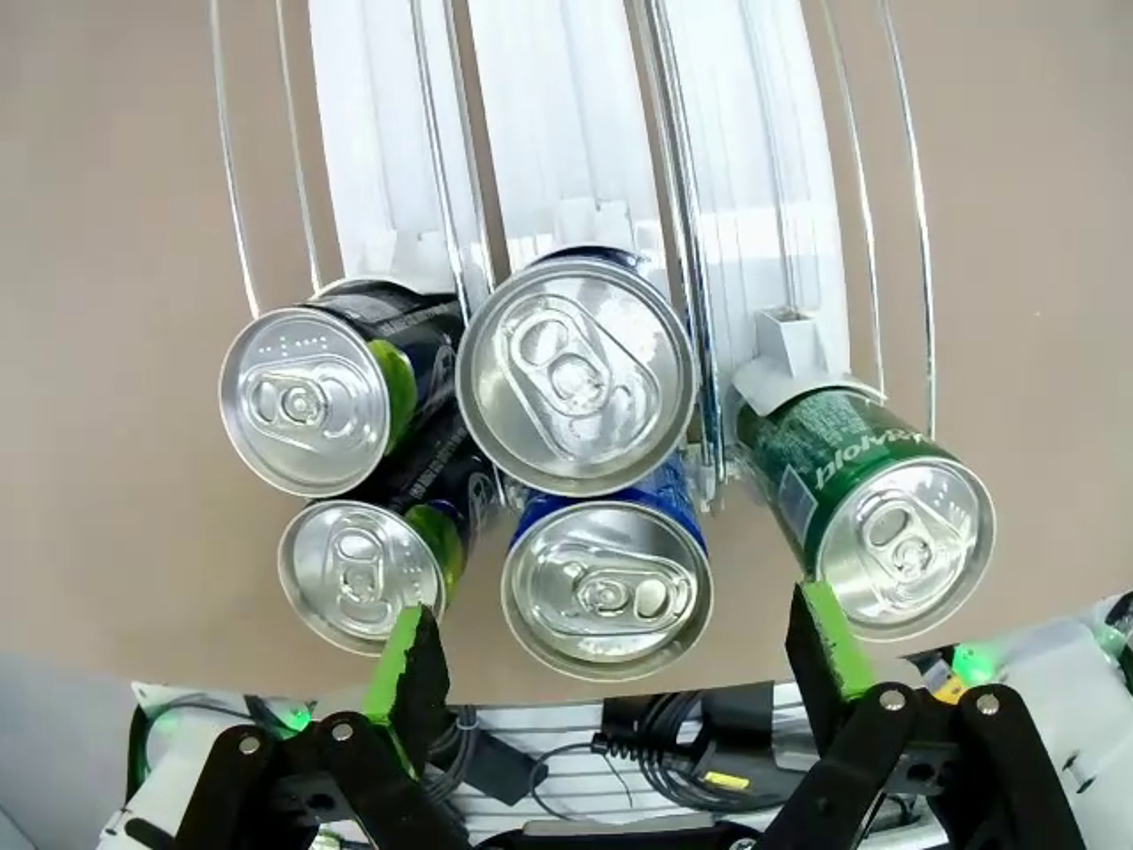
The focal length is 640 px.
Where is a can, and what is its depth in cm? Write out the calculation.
Location: (576, 376)
Edge pixels: (514, 274), (636, 478)
Size in the image = sqrt((636 - 514)^2 + (478 - 274)^2) = 238 px
Physical size ≈ 5.1 cm
Depth = focal length * physical size / size in the image = 640 * 5.1 / 238 = 13.7 cm
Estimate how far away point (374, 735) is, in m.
0.097
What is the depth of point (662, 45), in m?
0.229
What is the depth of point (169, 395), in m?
0.299
